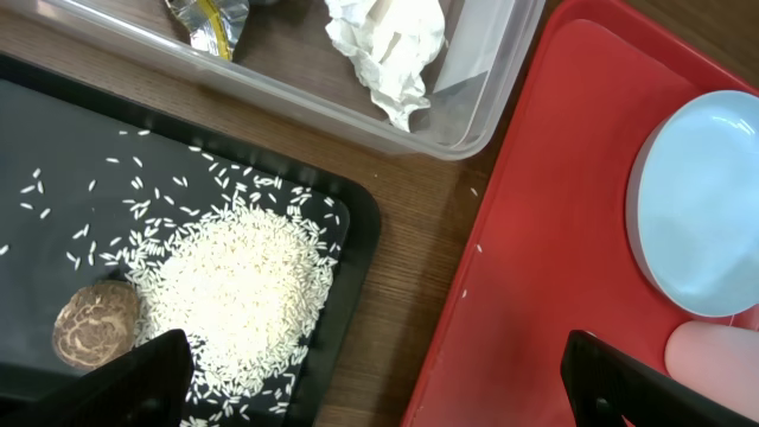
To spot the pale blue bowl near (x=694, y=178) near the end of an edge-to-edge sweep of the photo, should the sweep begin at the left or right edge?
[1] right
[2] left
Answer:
[2] left
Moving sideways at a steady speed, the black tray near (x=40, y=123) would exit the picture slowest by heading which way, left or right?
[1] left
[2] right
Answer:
[2] right
